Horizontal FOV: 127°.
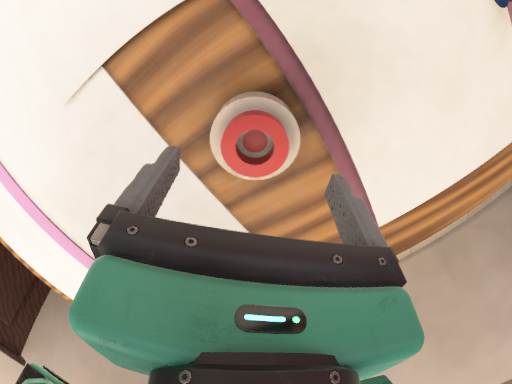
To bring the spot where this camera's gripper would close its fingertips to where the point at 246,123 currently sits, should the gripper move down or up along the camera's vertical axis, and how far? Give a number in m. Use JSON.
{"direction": "up", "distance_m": 0.045}

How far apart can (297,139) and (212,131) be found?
84 mm

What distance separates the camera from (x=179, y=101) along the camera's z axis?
225mm

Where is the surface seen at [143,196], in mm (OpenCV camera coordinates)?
(-55, 2, 103)

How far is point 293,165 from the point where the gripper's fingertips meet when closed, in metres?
0.12

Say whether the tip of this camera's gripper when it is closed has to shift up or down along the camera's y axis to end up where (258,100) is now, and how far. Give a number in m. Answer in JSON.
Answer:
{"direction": "up", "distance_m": 0.069}

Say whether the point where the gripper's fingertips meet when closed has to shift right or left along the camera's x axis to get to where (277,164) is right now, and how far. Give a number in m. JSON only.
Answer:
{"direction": "right", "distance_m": 0.020}

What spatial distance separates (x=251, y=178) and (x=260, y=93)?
90 millimetres

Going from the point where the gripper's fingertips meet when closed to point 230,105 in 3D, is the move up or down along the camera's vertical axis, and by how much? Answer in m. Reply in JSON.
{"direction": "up", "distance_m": 0.065}

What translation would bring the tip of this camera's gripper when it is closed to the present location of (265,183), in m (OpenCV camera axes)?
(0.012, 0.004, 0.121)

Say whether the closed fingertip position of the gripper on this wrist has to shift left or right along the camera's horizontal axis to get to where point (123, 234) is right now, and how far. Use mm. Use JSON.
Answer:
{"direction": "left", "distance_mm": 44}

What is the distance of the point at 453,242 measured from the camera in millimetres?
1323

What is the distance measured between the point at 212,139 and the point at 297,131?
0.08 meters

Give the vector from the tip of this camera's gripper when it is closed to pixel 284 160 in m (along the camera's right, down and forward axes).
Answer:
(0.027, -0.015, 0.053)

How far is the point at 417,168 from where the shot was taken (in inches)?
9.87

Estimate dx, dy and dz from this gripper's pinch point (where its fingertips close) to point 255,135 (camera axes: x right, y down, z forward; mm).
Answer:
(-1, -40, 56)

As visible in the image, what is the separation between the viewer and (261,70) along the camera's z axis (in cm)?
20.8

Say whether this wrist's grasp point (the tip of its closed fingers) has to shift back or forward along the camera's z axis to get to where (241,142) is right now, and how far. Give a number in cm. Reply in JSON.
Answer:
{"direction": "forward", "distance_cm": 6.0}

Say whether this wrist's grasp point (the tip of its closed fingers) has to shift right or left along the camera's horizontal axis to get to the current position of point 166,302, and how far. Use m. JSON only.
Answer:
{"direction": "left", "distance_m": 0.023}

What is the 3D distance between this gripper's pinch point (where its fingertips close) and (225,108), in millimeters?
80
